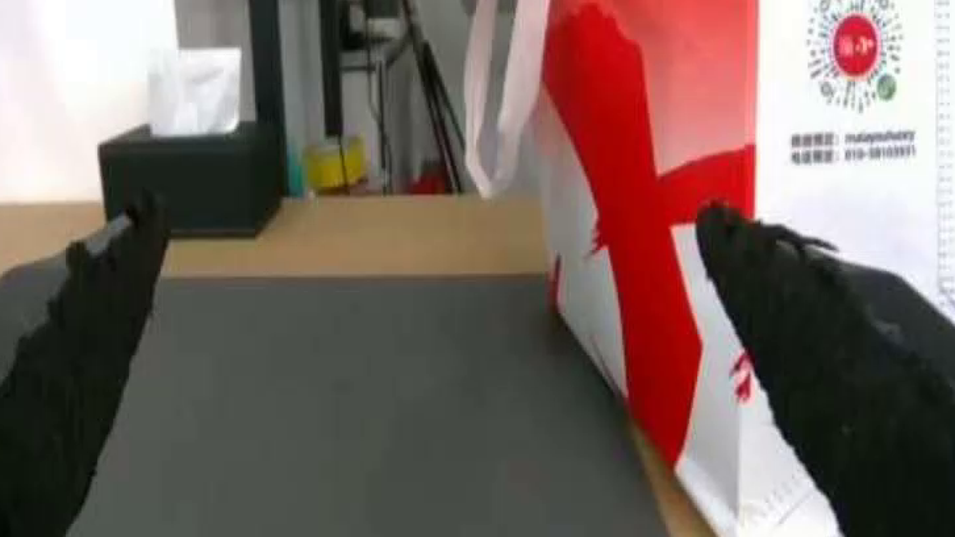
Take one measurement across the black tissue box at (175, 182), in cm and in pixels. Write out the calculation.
Real size ≈ 22.3 cm
Opposite edges: (103, 186), (281, 177)
Apparent size = √((281 - 103)² + (186 - 177)²) = 178 px
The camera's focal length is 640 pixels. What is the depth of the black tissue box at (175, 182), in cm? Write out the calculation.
Distance from the camera = focal length · real size / apparent size = 640 · 22.3 / 178 = 80.2 cm
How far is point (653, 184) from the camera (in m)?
0.332
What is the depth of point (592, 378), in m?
0.478
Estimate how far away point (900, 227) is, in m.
0.298
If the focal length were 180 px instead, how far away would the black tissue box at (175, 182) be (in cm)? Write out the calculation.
Distance from the camera = focal length · real size / apparent size = 180 · 22.3 / 178 = 22.6 cm
